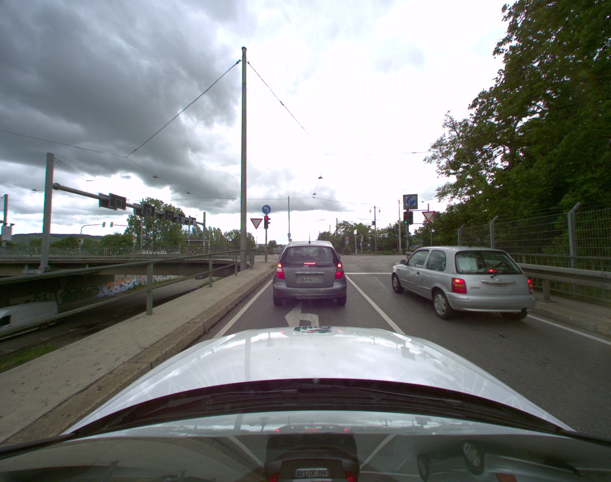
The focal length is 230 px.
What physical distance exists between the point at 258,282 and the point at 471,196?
46.1ft

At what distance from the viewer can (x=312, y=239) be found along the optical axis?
6.31 meters

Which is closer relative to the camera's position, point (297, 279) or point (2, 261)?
point (297, 279)

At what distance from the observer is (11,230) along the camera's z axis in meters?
39.3

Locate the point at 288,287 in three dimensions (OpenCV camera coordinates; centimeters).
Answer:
(-47, 103, 501)

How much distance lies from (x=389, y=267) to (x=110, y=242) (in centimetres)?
7127

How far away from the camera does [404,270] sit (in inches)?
243

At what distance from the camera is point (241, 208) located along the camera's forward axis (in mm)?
11770

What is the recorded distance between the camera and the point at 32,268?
1737cm

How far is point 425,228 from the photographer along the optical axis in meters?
47.9

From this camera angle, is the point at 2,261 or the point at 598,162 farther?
the point at 2,261

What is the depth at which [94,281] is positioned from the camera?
35.9m

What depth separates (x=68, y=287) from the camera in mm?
31943

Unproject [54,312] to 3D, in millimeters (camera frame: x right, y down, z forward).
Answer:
(-24606, 6961, 22059)

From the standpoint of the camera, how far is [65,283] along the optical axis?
103 feet

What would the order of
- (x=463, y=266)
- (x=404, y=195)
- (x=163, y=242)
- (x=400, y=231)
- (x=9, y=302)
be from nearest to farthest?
1. (x=463, y=266)
2. (x=404, y=195)
3. (x=9, y=302)
4. (x=400, y=231)
5. (x=163, y=242)

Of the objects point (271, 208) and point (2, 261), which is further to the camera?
point (2, 261)

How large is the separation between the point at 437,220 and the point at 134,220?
8508 centimetres

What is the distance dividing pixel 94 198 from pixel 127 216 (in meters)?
63.6

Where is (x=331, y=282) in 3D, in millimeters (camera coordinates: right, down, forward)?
(481, 956, 5167)

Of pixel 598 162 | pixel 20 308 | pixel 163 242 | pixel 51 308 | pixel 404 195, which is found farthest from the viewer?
pixel 163 242

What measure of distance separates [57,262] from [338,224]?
219 ft

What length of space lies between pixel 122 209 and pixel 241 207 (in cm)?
1895
